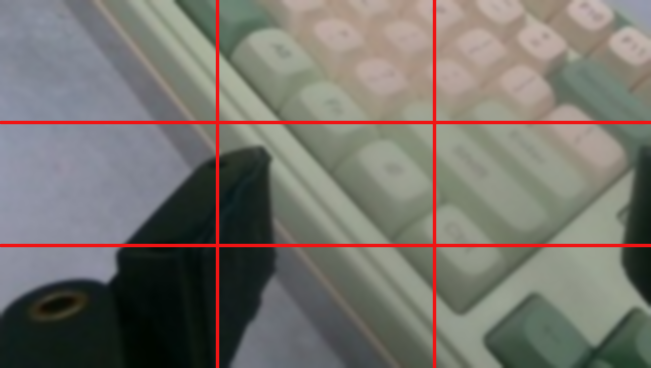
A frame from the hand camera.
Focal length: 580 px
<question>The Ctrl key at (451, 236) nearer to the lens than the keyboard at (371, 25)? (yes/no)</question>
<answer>Yes.</answer>
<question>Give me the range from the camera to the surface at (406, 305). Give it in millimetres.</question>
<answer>129 millimeters.</answer>
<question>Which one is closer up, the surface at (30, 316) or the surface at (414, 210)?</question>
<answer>The surface at (30, 316).</answer>
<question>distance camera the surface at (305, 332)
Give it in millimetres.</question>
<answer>143 millimeters.</answer>
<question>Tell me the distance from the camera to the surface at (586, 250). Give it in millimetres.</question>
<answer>141 millimeters.</answer>
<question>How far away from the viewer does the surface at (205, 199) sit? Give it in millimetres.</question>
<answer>81 millimeters.</answer>
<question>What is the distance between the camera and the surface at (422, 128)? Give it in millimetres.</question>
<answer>149 millimeters.</answer>
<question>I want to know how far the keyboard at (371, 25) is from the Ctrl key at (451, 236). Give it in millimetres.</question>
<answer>76 millimeters.</answer>
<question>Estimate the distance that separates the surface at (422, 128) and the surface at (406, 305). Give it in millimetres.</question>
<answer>47 millimeters.</answer>
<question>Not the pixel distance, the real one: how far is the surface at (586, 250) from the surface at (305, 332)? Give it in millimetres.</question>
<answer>74 millimeters.</answer>
